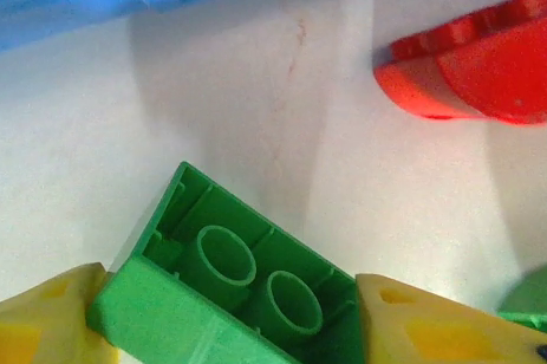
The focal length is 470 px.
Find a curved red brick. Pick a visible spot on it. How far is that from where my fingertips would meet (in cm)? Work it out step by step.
Where the fingertips would meet: pixel (235, 299), depth ≈ 9.4 cm
Curved red brick: pixel (499, 67), depth ≈ 8.3 cm
Ahead = object depth - fingertip depth = 8.3 - 9.4 = -1.1 cm
Right of the fingertips ≈ 4.7 cm
Down from the fingertips ≈ -4.5 cm
Total distance = √(ahead² + right² + down²) = √((-1.1)² + 4.7² + (-4.5)²) = 6.6 cm
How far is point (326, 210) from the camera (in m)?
0.11
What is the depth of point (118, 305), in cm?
7.4
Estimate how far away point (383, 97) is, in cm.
11.4
